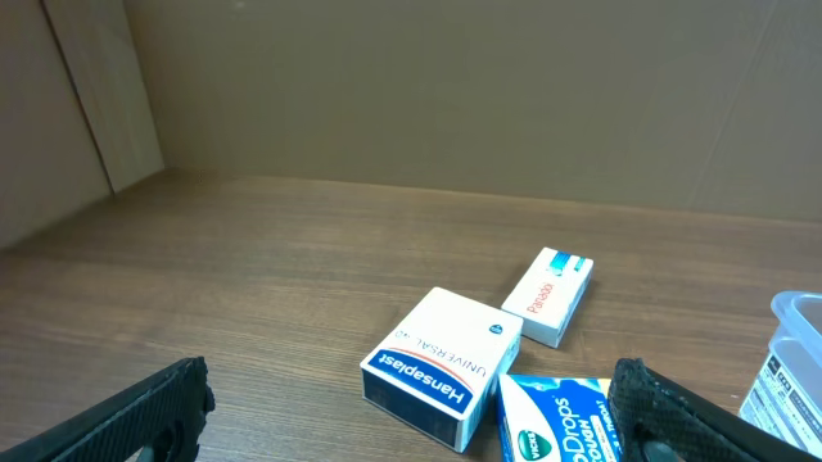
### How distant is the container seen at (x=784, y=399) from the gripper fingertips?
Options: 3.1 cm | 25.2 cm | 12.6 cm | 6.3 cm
25.2 cm

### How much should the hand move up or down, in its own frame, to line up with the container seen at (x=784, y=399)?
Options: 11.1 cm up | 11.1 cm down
11.1 cm down

